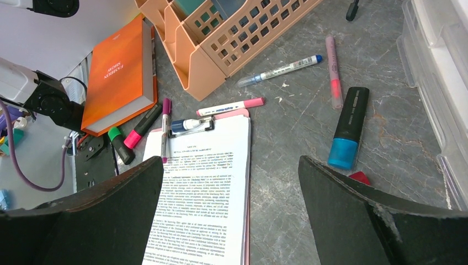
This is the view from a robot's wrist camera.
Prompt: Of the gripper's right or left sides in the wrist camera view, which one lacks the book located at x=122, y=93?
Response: Right.

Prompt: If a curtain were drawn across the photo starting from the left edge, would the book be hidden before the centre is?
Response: Yes.

